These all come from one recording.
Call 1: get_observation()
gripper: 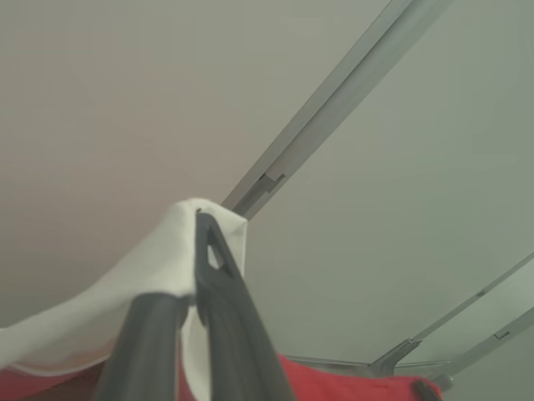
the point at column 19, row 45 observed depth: 9.7 in
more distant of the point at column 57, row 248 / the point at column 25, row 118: the point at column 57, row 248
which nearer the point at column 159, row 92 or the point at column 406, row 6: the point at column 159, row 92
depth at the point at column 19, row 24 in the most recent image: 9.3 in
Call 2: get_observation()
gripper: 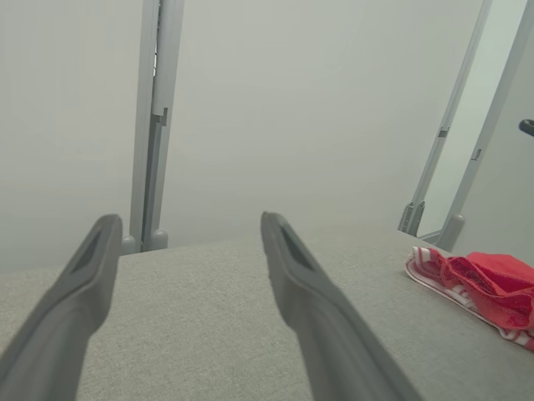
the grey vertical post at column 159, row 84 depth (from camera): 23.7 in
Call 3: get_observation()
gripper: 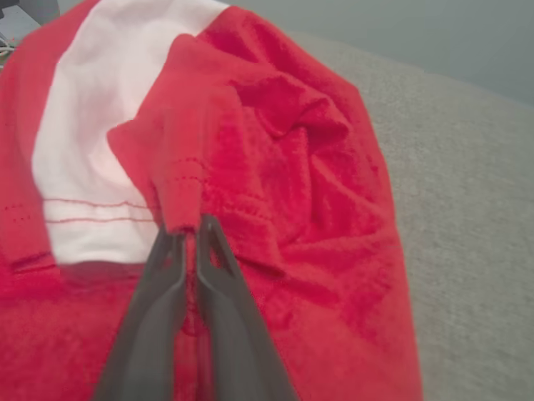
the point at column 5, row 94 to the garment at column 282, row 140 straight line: 4.1 in
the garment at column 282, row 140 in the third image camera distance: 5.6 in
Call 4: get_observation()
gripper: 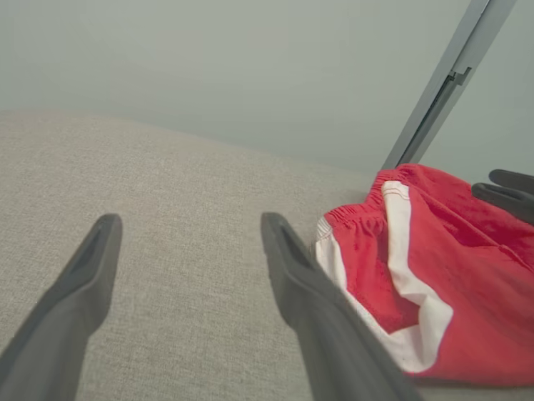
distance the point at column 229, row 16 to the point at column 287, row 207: 17.3 in
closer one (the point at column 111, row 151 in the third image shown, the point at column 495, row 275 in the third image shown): the point at column 111, row 151 in the third image shown
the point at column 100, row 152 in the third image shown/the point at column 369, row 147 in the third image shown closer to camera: the point at column 100, row 152 in the third image shown
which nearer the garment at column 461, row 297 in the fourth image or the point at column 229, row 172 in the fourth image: the garment at column 461, row 297 in the fourth image
